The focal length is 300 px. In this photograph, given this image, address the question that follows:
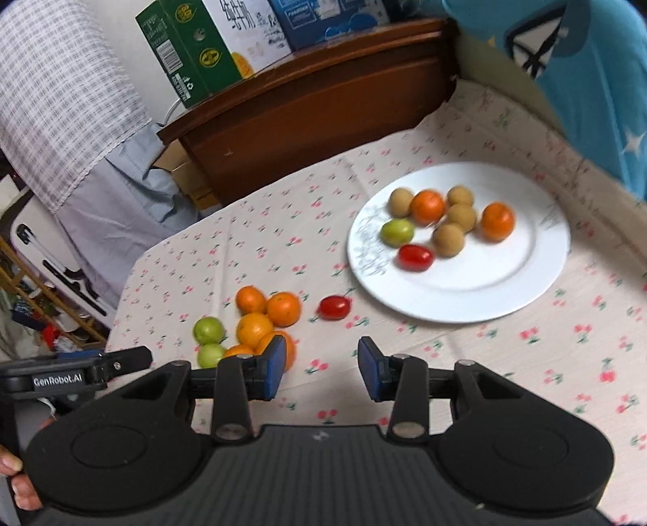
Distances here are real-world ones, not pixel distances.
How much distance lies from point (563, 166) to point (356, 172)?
25.7 cm

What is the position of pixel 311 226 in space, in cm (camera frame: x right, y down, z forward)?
(-0.8, -5.2, 34.1)

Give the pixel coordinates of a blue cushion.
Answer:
(586, 81)

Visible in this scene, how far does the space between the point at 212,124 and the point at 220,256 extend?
0.220 meters

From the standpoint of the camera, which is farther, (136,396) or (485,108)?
(485,108)

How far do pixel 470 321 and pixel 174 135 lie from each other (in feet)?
1.582

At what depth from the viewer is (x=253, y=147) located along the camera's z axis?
450 mm

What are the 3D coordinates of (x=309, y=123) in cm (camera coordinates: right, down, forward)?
(-1.5, -22.5, 41.9)

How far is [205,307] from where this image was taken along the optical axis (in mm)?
321

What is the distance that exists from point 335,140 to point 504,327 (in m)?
0.371

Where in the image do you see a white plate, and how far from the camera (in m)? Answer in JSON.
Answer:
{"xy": [485, 283], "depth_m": 0.206}

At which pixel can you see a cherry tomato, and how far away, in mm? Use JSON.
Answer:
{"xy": [333, 308], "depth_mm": 239}

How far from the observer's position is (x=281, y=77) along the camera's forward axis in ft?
1.156

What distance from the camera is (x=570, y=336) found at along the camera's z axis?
0.150 metres

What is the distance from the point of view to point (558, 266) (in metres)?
0.174

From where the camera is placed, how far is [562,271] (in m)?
0.181

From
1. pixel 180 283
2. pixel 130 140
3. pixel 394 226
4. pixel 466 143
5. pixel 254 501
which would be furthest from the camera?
pixel 130 140

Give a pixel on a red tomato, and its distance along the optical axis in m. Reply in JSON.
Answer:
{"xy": [416, 257], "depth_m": 0.232}

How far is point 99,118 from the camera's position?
477 mm

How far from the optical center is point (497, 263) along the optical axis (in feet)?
0.692

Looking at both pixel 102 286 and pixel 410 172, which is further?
pixel 102 286
